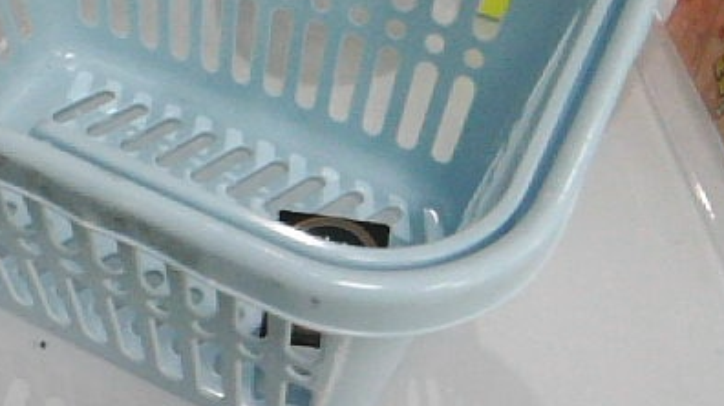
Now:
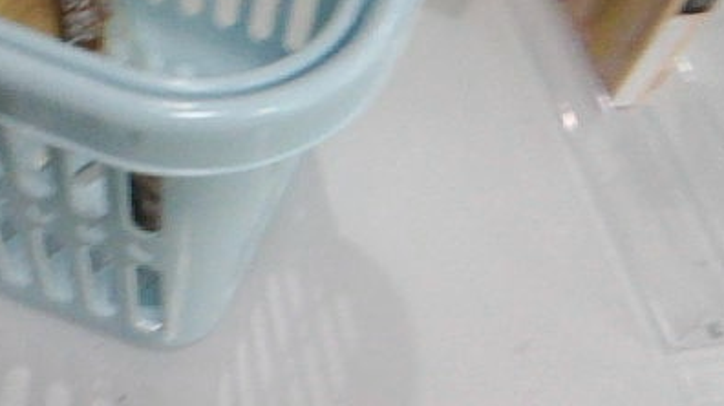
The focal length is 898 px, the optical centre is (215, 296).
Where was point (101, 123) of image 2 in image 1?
[283, 287]
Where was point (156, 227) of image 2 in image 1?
[311, 349]
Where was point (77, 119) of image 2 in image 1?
[261, 282]
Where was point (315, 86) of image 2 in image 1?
[489, 262]
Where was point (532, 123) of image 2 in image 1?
[687, 233]
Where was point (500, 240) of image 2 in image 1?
[648, 356]
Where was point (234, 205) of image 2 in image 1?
[392, 341]
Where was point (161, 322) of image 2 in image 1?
out of view
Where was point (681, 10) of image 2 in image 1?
out of view
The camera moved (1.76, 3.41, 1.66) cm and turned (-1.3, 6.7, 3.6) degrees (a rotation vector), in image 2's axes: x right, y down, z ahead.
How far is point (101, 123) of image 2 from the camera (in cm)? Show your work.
In image 1: (283, 287)
Lens distortion: small
Corrected for the turn = (283, 287) rotated by (1.3, -6.7, -3.6) degrees = (177, 266)
Shift in y = 266 − 123 = 143 px
Pixels from centre = 266 − 296 = -30 px
Depth = (focal length × move down − pixels from centre × move ahead) ÷ shift = (898 × 3.41 − (-30) × 1.66) ÷ 143 = (3062.18 − (-49.8)) ÷ 143 = 3111.98 ÷ 143 = 21.8 cm
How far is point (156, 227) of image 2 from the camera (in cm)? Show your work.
In image 1: (311, 349)
Lens distortion: small
Corrected for the turn = (311, 349) rotated by (1.3, -6.7, -3.6) degrees = (208, 326)
Shift in y = 326 − 227 = 99 px
Pixels from centre = 326 − 296 = 30 px
Depth = (focal length × move down − pixels from centre × move ahead) ÷ shift = (898 × 3.41 − 30 × 1.66) ÷ 99 = (3062.18 − 49.8) ÷ 99 = 3012.38 ÷ 99 = 30.4 cm
